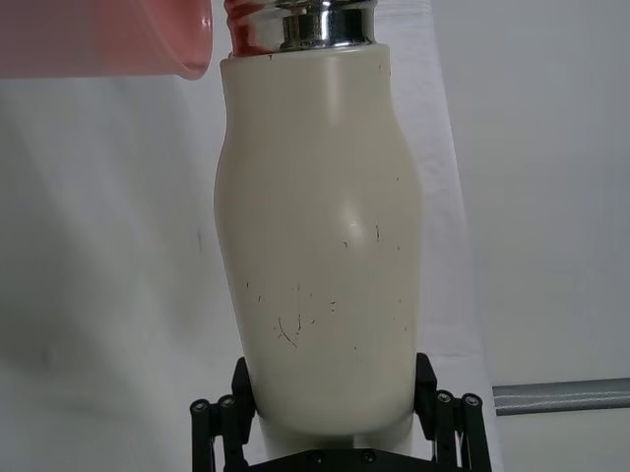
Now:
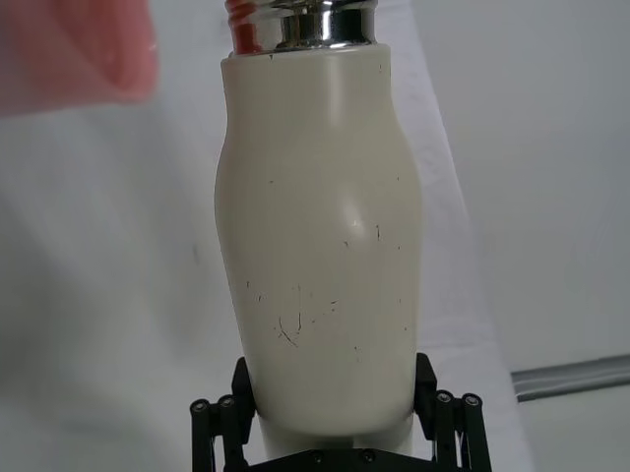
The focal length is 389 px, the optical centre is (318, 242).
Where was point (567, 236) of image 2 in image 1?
[560, 257]
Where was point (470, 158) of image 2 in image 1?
[474, 171]
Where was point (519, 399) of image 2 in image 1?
[497, 413]
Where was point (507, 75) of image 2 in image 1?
[518, 93]
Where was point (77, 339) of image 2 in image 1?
[87, 315]
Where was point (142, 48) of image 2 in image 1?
[199, 22]
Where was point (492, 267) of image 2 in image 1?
[485, 281]
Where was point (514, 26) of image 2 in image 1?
[529, 45]
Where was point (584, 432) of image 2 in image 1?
[557, 449]
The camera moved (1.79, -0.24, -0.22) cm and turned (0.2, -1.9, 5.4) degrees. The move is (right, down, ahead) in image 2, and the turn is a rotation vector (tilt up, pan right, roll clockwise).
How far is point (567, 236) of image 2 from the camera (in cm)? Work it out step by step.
Same point in image 1: (560, 257)
Lens distortion: small
Corrected for the turn = (560, 257) rotated by (-0.2, 1.9, -5.4) degrees = (579, 235)
Shift in x = 579 − 567 = 12 px
Pixels from centre = 579 − 318 = 261 px
Depth = (focal length × move right − pixels from centre × move ahead) ÷ shift = (389 × 1.79 − 261 × (-0.22)) ÷ 12 = (696.31 − (-57.42)) ÷ 12 = 753.73 ÷ 12 = 62.8 cm
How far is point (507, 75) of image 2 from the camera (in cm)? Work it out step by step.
Same point in image 1: (518, 93)
Lens distortion: small
Corrected for the turn = (518, 93) rotated by (-0.2, 1.9, -5.4) degrees = (519, 73)
Shift in x = 519 − 507 = 12 px
Pixels from centre = 519 − 318 = 201 px
Depth = (focal length × move right − pixels from centre × move ahead) ÷ shift = (389 × 1.79 − 201 × (-0.22)) ÷ 12 = (696.31 − (-44.22)) ÷ 12 = 740.53 ÷ 12 = 61.7 cm
